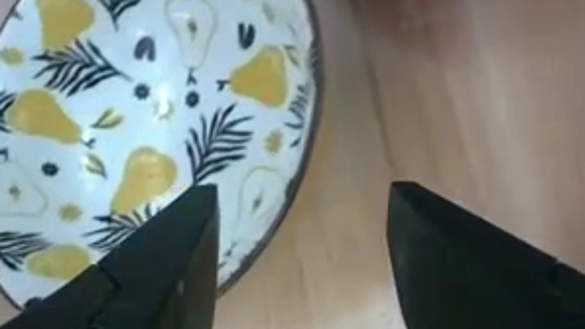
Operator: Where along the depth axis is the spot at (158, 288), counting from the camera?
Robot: Around 6.9cm
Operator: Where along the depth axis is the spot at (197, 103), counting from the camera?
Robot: Around 21.3cm
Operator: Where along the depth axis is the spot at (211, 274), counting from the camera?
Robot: Around 9.5cm
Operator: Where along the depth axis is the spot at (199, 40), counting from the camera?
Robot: Around 21.0cm
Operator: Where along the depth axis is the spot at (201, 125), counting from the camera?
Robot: Around 21.2cm
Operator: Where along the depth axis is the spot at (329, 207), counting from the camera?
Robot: Around 19.5cm
